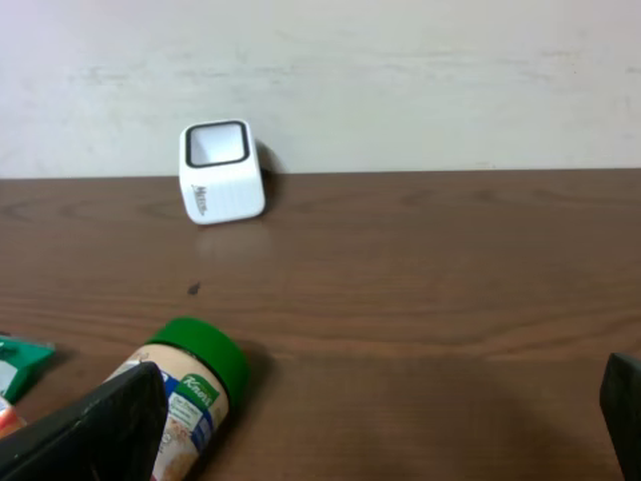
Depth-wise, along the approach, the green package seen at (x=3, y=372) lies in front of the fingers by 15.9 cm.
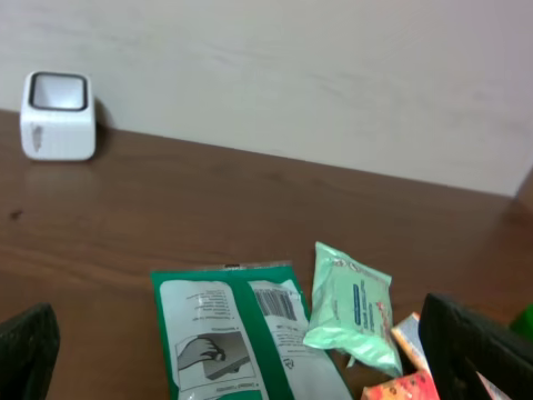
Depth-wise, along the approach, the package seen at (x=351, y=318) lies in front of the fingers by 14.5 cm.
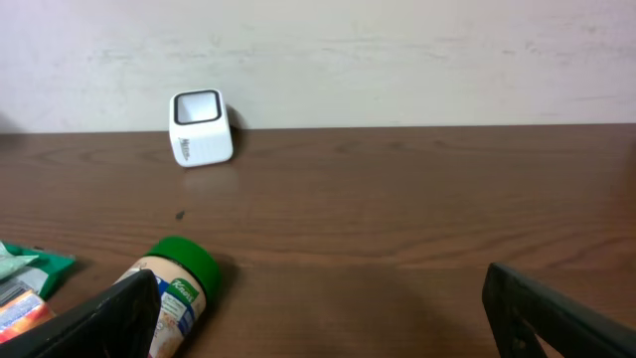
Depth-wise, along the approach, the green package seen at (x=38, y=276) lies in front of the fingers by 15.9 cm.
